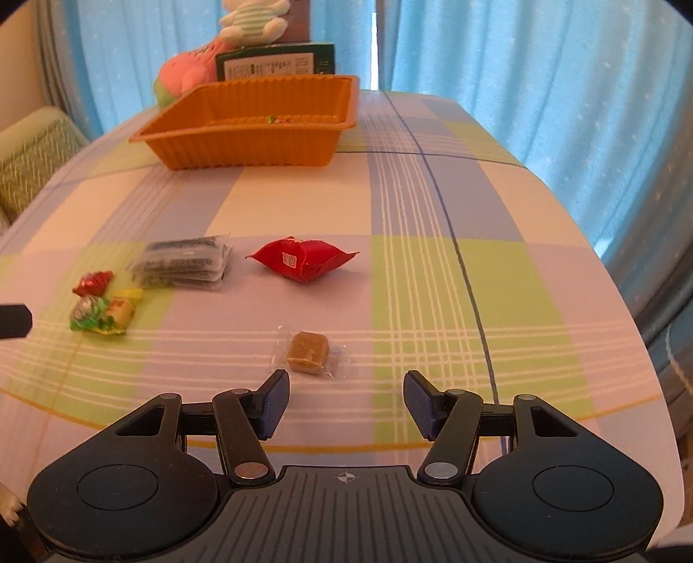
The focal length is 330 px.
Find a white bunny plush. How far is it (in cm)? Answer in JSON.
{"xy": [249, 30], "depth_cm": 38.1}
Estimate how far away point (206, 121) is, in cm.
43.1
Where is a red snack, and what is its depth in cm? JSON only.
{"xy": [302, 260], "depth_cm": 20.6}
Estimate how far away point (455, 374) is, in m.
0.182
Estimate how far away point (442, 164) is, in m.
0.363
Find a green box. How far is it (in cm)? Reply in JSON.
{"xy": [282, 59], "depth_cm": 41.4}
